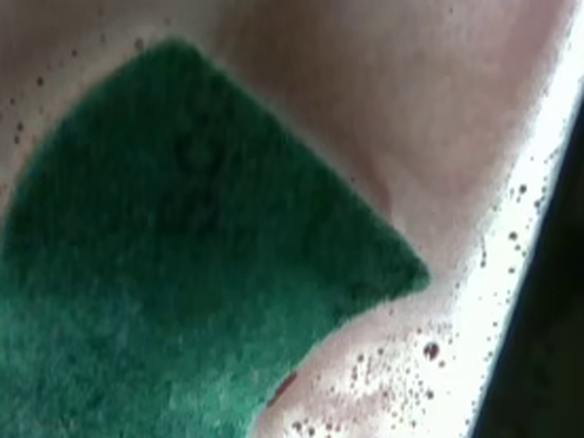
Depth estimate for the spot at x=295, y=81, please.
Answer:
About 0.143 metres
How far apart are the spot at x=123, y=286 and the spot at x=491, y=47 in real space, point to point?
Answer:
About 0.096 metres
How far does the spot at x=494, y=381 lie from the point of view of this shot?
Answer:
About 0.165 metres
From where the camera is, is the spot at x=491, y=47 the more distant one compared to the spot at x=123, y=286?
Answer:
Yes
